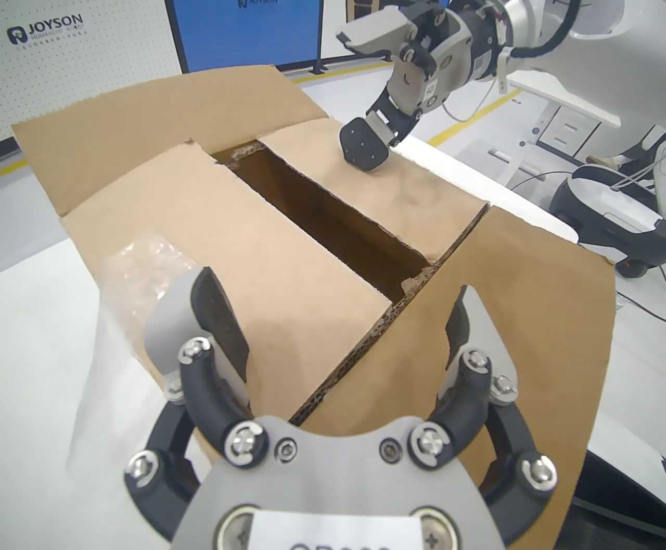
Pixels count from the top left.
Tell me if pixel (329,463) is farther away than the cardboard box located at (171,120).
no
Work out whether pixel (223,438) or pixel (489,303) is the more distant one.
pixel (489,303)
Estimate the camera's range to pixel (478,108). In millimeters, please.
2593 millimetres
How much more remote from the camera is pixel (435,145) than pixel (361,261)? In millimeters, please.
1680 millimetres
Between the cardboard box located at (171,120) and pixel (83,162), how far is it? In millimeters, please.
90 millimetres
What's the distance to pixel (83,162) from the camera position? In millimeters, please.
196 millimetres
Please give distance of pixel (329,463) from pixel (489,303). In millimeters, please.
164 millimetres
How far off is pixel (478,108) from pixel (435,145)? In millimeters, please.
1130 millimetres
